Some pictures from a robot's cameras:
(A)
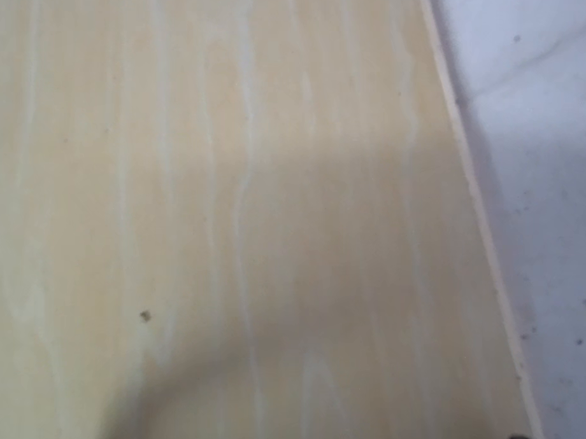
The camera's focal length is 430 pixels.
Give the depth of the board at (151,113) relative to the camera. 109 mm.
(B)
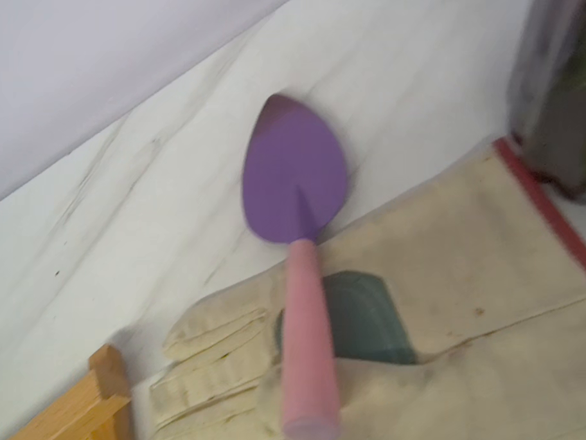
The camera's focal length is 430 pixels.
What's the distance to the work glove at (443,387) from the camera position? 195 mm.
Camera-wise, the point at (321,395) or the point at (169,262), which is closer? The point at (321,395).
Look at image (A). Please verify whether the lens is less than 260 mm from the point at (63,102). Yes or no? Yes.
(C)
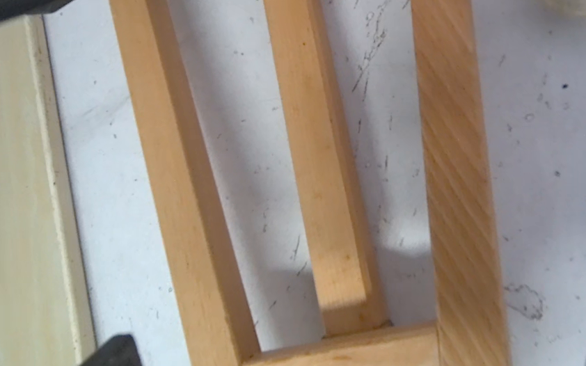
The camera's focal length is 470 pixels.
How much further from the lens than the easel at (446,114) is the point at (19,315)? 115 mm.
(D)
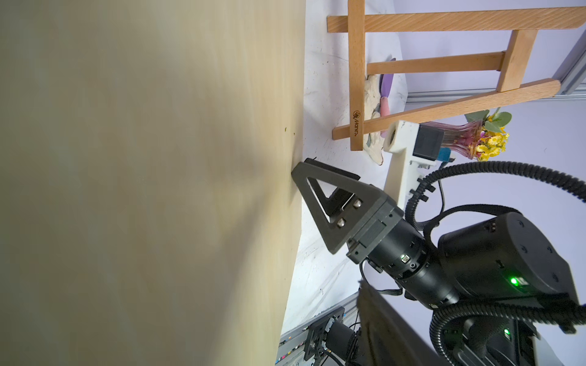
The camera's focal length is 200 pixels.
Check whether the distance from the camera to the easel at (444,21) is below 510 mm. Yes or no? Yes.
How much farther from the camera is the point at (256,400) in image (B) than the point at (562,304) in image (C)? 74 mm.
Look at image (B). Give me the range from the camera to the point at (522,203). 224 mm.
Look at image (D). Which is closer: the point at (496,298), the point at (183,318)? The point at (183,318).
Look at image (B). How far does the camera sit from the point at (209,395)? 238 mm.
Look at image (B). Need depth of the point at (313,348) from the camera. 197 mm.
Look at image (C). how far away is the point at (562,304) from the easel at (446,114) 70 mm.
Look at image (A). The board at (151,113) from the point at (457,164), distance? 78 mm.
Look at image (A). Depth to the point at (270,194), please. 105 mm.
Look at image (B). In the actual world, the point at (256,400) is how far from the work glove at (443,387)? 93 mm.
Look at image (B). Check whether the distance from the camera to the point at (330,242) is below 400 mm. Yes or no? Yes.
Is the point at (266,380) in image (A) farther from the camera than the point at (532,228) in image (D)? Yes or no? No.
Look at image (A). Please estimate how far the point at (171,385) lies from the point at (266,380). 23 mm.
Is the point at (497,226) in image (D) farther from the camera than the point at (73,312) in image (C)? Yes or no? No.
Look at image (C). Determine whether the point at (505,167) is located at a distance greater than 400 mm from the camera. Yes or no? No.
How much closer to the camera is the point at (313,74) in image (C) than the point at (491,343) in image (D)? 28 mm.
